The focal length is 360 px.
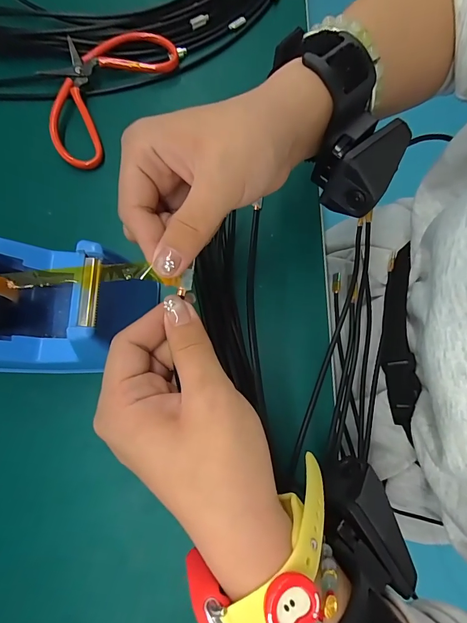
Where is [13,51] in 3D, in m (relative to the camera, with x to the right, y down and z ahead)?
(-0.200, -0.236, 0.323)

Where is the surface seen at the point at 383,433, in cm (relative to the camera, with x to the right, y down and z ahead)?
(13.2, 10.7, 31.3)

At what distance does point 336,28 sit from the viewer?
7.41 inches

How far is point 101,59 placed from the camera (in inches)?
11.82

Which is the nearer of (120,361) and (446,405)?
(120,361)

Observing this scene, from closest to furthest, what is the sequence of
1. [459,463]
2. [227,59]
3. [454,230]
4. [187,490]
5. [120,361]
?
[187,490] → [120,361] → [459,463] → [454,230] → [227,59]

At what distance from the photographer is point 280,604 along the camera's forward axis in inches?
4.76

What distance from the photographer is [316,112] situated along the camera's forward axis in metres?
0.177

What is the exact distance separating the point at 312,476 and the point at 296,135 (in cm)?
16.9

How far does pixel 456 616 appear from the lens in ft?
0.629

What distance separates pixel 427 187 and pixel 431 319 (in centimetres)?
12.9

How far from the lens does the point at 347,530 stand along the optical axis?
0.176 meters

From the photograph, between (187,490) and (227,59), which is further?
(227,59)

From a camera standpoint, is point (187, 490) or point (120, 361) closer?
point (187, 490)

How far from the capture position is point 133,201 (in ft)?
0.535

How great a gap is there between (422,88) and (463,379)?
7.51 inches

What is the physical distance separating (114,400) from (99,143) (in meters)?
0.240

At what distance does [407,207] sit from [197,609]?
15.53 inches

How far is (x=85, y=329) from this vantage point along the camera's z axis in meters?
0.176

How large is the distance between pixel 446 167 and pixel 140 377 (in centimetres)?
25.3

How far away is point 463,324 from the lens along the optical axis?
0.642ft

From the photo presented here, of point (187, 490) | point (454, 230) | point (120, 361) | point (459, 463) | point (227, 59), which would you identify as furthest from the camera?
point (227, 59)

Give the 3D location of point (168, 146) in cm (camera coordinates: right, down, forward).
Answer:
(-2.9, -7.5, 16.1)
